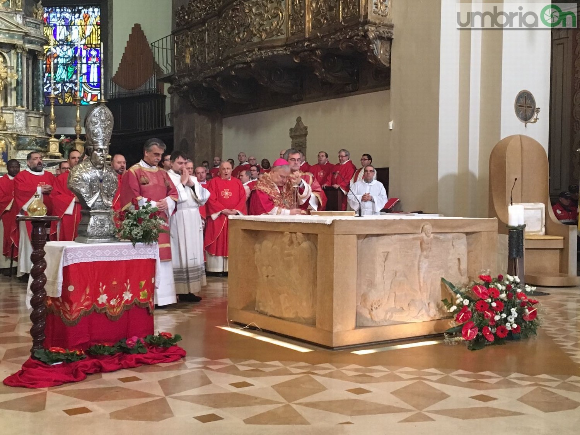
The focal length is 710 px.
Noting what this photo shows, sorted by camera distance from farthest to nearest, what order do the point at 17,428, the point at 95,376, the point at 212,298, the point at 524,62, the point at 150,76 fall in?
the point at 150,76, the point at 524,62, the point at 212,298, the point at 95,376, the point at 17,428

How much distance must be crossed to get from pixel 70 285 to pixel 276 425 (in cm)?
202

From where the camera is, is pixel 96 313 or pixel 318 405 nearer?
pixel 318 405

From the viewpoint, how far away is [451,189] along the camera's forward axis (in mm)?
11180

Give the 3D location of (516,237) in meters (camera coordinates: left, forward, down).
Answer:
(-2.32, 7.32, 0.21)

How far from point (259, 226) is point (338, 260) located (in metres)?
1.15

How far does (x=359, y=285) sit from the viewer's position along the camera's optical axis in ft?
18.9

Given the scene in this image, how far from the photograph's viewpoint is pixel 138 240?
5.34m

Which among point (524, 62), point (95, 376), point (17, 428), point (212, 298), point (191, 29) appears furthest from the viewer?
point (191, 29)

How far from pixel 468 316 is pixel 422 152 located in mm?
5879

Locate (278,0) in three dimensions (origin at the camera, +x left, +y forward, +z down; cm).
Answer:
(20, 1302, -395)

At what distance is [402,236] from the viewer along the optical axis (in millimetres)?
5957

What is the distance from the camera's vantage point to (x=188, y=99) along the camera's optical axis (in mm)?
17188

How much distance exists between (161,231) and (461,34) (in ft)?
24.2

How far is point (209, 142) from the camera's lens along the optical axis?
17.9 metres

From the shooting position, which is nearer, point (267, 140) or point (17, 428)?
point (17, 428)

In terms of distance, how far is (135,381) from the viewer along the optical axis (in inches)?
180

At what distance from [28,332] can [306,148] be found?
9.56 metres

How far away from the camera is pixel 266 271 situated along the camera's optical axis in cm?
635

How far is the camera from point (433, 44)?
36.4ft

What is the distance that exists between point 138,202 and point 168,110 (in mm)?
13898

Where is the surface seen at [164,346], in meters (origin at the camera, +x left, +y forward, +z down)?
(0.94, 5.34, 0.96)

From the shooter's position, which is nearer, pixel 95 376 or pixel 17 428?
pixel 17 428
